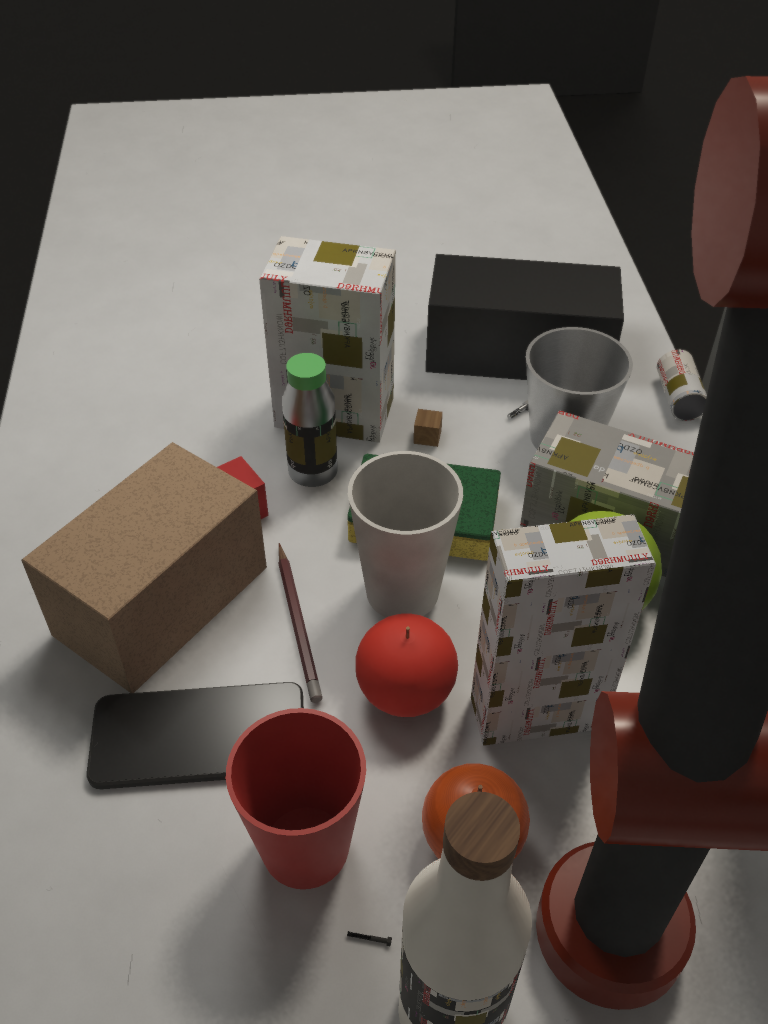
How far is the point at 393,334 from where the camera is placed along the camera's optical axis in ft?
2.85

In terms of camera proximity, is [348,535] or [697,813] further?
[348,535]

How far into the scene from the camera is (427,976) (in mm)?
464

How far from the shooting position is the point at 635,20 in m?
3.00

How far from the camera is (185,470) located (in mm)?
739

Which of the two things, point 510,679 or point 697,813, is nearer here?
point 697,813

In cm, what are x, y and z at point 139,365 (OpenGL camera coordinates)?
(-23.1, 13.8, -95.8)

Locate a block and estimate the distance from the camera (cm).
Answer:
(427,427), 87.0 cm

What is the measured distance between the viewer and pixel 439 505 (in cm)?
73.4

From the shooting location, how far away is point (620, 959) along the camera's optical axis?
559 millimetres

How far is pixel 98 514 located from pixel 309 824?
0.844ft

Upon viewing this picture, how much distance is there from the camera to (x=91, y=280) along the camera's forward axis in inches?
41.38

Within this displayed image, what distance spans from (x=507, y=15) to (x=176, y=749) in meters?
2.83

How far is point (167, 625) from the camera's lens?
0.71 meters

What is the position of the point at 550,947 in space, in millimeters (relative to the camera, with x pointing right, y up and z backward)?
(94, -246, -572)

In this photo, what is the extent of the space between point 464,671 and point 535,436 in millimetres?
242

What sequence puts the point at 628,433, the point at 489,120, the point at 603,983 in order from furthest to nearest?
the point at 489,120 → the point at 628,433 → the point at 603,983

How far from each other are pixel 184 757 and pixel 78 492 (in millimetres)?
278
